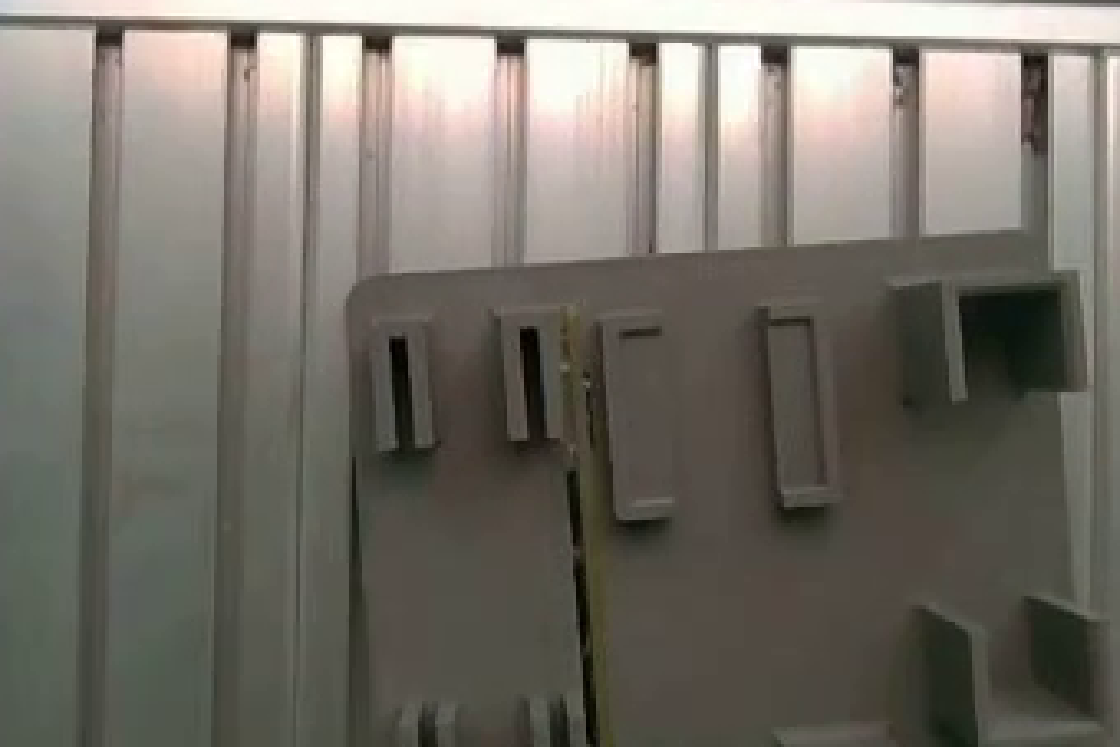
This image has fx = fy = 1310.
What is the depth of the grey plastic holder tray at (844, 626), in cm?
38.3
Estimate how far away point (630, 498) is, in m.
0.37
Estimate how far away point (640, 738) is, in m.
0.38
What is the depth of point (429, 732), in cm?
36.9
